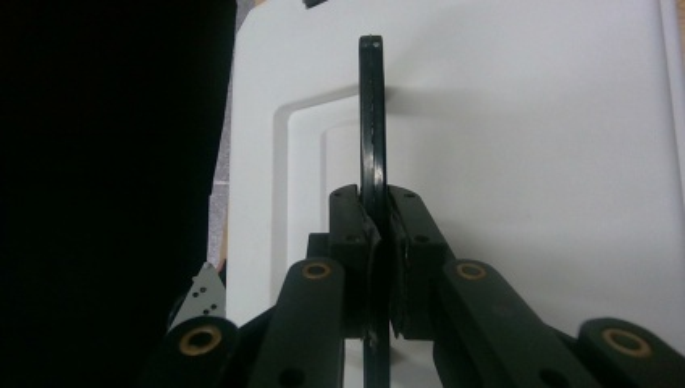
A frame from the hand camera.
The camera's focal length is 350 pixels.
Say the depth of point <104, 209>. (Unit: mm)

771

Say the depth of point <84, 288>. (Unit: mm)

760

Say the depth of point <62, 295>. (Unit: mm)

731

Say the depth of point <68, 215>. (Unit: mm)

723

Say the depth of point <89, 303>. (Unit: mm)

771

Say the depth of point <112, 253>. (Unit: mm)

791

